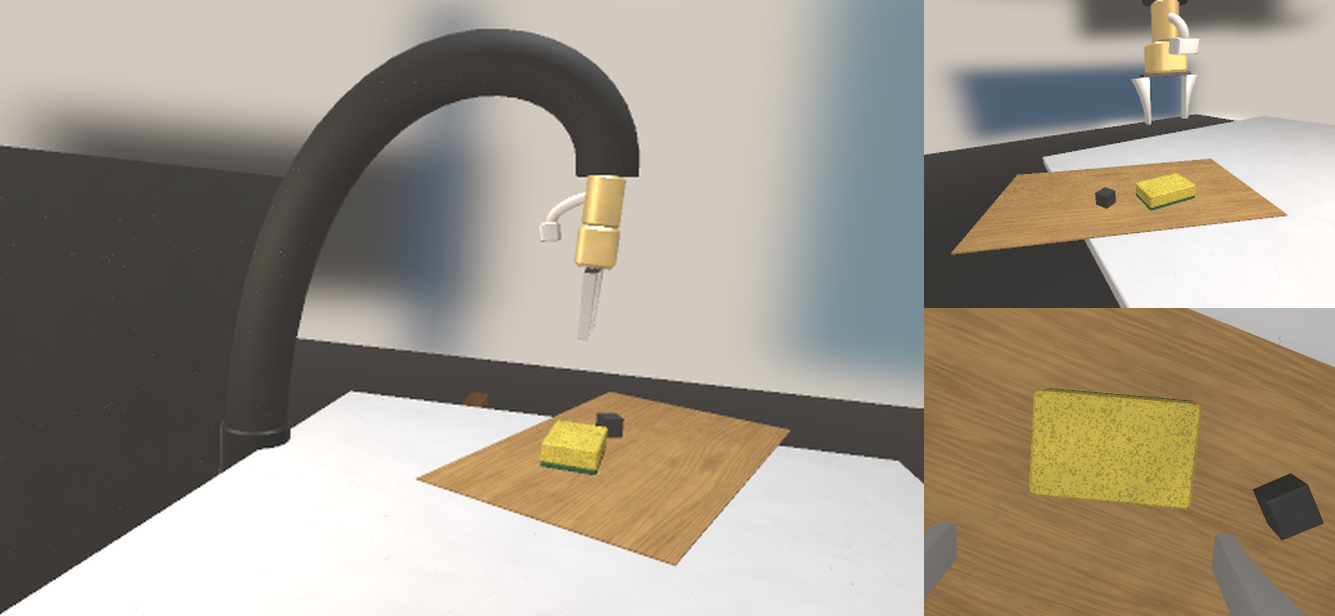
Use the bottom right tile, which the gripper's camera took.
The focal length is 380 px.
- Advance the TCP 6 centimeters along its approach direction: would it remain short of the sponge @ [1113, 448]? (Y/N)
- Y
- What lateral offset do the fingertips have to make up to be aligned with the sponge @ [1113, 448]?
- It comes to 0.6 centimeters right.
